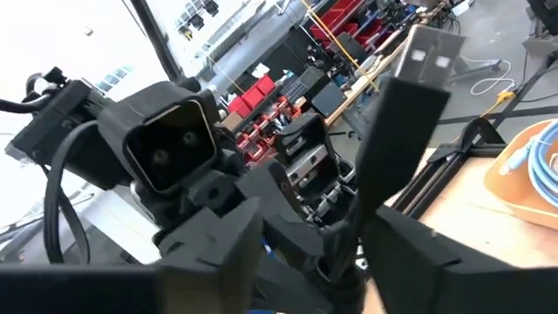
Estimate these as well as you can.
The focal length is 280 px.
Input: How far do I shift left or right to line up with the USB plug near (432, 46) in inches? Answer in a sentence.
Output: The side-to-side move that centers the gripper on the USB plug near (432, 46) is 1.0 inches to the right.
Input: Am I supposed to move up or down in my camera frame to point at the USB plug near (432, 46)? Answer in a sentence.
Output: Going by the hand-eye camera, the hand must shift toward the USB plug near (432, 46) up.
